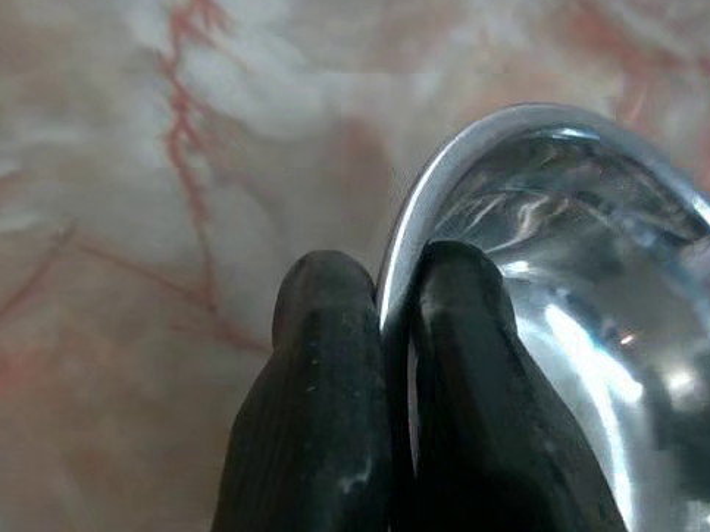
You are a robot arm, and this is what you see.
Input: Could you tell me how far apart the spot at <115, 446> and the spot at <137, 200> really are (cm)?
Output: ~7.0 cm
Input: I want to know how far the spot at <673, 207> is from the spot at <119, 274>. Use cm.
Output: ~15.0 cm
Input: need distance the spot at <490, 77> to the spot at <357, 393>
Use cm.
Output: ~24.4 cm
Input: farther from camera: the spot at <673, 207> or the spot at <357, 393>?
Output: The spot at <673, 207>
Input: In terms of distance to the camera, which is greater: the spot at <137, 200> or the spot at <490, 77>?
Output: The spot at <490, 77>
